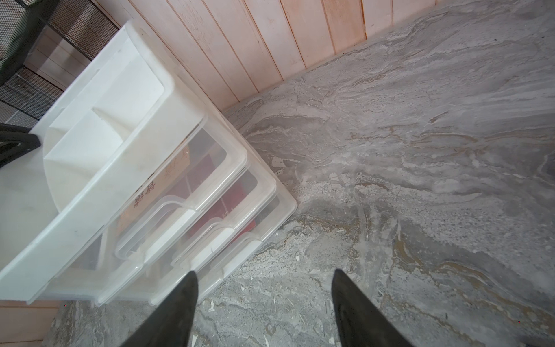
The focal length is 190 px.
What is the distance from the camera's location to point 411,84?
299 millimetres

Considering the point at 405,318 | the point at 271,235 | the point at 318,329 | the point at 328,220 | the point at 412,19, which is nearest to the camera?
the point at 405,318

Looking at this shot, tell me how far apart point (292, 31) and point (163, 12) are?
0.956ft

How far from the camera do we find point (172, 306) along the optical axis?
72 millimetres

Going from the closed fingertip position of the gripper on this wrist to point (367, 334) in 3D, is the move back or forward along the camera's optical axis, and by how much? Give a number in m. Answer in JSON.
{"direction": "back", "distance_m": 0.031}

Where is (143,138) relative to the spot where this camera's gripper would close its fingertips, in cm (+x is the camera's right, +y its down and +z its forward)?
(-8.4, -7.1, 3.8)

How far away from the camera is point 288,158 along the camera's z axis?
0.362m

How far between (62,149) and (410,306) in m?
0.427

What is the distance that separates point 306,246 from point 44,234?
258mm

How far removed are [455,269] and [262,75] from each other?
0.504 metres

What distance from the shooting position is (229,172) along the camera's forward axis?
18.8 cm

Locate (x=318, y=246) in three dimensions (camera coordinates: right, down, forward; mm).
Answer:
(71, 95, 261)

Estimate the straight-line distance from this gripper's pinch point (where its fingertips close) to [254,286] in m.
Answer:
0.216

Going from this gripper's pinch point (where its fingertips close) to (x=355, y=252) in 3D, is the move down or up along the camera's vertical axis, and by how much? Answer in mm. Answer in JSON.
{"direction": "down", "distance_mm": 42}

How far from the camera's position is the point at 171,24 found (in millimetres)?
452

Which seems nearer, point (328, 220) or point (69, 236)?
point (69, 236)

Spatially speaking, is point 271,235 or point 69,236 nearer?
point 69,236

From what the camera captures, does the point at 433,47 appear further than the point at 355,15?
No

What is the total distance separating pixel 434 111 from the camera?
263 millimetres

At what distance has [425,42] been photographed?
320 millimetres

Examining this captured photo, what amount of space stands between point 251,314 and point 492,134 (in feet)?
1.170

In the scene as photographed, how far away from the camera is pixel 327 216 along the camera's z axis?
274 mm

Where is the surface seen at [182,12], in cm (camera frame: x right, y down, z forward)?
(-18.4, -32.8, 42.9)

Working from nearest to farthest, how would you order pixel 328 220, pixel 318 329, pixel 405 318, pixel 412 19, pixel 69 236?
pixel 69 236
pixel 405 318
pixel 318 329
pixel 328 220
pixel 412 19

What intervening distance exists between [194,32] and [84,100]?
0.319m

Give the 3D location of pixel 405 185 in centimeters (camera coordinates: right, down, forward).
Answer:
(17.3, 1.7, 24.0)

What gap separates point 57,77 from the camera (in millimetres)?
569
